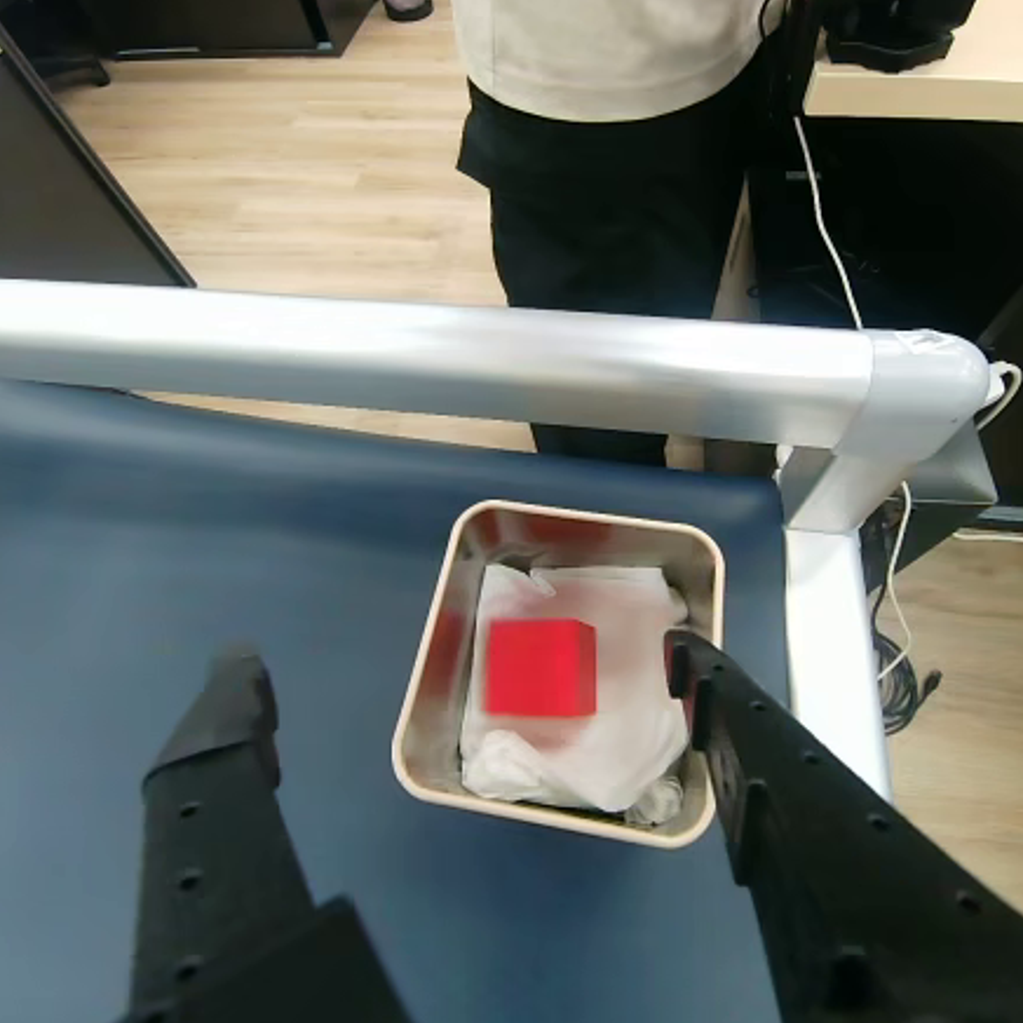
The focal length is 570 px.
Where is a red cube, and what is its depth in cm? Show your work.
Pixel: (540, 660)
Edges: (486, 668), (594, 668)
Size in pixels = 594 − 486 = 108 px
Real size ≈ 3.2 cm
Depth = focal length × real size / size in pixels = 570 × 3.2 / 108 = 16.9 cm
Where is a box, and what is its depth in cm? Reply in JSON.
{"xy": [515, 536], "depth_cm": 17.7}
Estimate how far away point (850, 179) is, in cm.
57.7
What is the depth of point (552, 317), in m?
0.180
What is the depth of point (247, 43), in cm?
212.7
